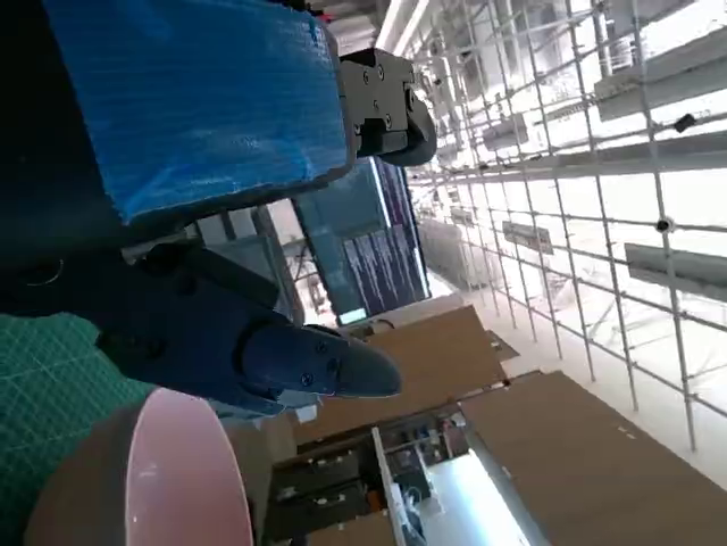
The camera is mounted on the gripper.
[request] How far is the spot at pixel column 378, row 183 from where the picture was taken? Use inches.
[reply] Approx. 46.8 inches
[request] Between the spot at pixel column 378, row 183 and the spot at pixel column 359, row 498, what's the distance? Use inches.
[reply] Approx. 89.8 inches
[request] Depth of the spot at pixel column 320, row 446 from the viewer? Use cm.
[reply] Approx. 344.3 centimeters
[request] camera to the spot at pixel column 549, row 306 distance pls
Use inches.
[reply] Approx. 163.9 inches
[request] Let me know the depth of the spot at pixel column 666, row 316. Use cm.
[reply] Approx. 294.8 centimeters
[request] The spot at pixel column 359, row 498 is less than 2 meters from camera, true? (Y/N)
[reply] N
